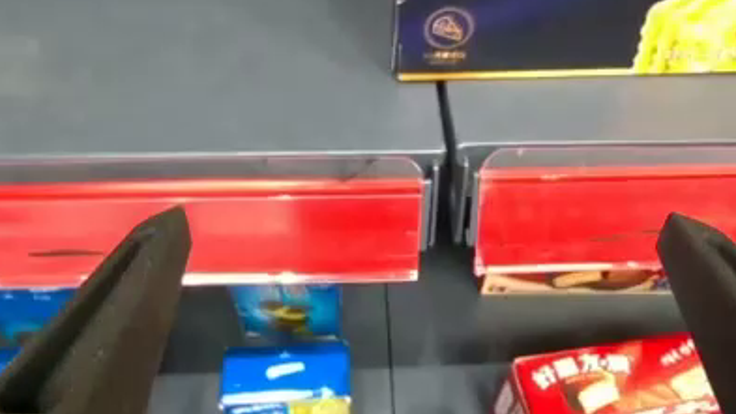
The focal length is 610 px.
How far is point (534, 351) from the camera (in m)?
0.602
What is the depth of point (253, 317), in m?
0.557
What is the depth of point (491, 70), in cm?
22.5
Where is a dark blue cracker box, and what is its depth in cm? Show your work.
Location: (285, 383)
Opposite edges: (219, 399), (348, 395)
Size in the image = √((348 − 219)² + (399 − 395)²) = 129 px
Actual size ≈ 9.2 cm
Distance = focal length × actual size ÷ size in the image = 610 × 9.2 ÷ 129 = 43.5 cm
